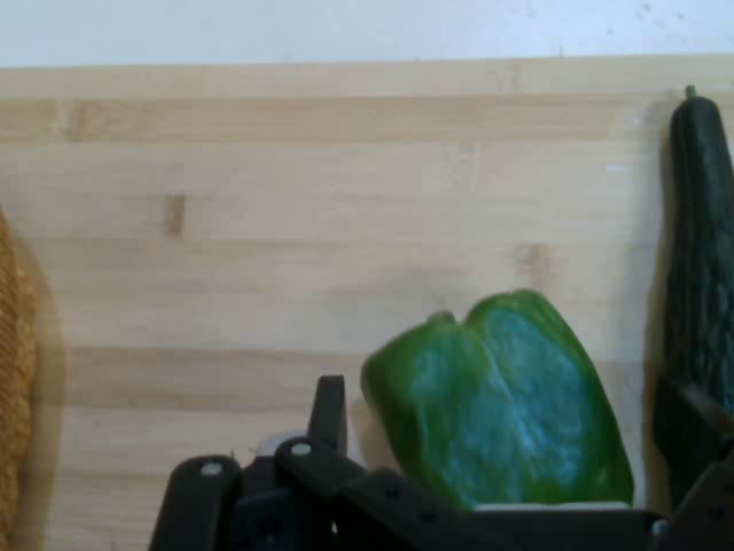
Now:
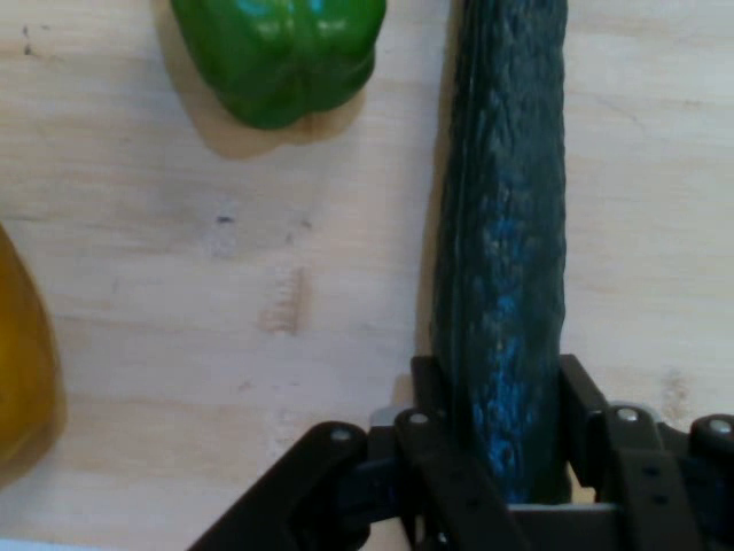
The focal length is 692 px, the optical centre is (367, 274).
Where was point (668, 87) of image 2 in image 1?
out of view
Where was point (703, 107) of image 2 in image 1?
out of view
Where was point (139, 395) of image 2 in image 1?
out of view
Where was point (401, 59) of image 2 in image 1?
hidden
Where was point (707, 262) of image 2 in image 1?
out of view
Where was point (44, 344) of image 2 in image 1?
out of view
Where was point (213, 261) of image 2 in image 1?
out of view
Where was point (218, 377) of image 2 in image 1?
out of view
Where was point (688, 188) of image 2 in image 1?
out of view
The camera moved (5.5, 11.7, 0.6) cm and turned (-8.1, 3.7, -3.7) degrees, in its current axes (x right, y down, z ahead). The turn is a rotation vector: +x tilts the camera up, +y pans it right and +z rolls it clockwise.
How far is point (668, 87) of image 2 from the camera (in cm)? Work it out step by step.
Same point in image 1: out of view, so can't triangulate
Depth ≈ 24.6 cm
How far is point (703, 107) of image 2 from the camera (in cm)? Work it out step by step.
Same point in image 1: out of view, so can't triangulate
Depth ≈ 24.4 cm
